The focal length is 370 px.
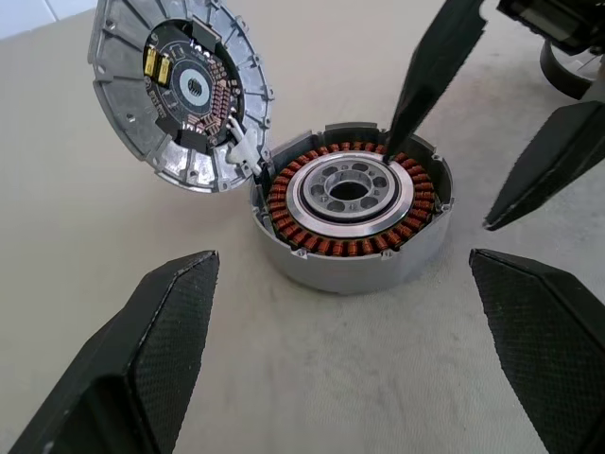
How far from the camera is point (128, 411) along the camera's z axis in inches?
2.26

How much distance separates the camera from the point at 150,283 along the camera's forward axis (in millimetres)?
74

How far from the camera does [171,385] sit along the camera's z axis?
0.067 meters

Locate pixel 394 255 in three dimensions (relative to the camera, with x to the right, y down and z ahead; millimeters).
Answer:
(29, 8, 118)

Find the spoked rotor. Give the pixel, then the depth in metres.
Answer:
(566, 78), 0.193 metres

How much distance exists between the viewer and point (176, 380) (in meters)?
0.069

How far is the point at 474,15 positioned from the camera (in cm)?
11.6

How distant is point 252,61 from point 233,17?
0.016 metres

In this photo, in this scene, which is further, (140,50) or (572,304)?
(140,50)

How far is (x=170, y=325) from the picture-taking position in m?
0.068

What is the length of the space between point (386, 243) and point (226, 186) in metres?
0.059

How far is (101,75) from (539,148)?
0.137 metres

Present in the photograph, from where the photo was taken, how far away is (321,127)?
0.660ft

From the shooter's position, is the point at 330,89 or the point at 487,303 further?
the point at 330,89

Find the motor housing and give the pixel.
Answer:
[350,202]

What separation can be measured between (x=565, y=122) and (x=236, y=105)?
0.371ft

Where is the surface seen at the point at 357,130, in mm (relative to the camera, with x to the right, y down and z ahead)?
(25, -44, 166)

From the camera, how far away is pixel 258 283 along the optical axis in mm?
145

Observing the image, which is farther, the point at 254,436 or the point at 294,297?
the point at 294,297
